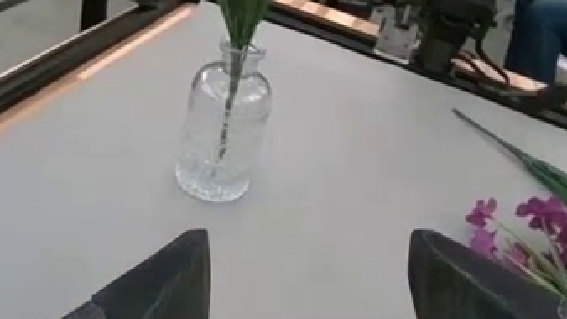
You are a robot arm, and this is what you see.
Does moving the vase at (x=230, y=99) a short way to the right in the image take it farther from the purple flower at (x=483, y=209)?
no

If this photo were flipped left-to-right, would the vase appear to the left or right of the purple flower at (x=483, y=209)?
right

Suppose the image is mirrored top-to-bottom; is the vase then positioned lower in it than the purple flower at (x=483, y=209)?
yes

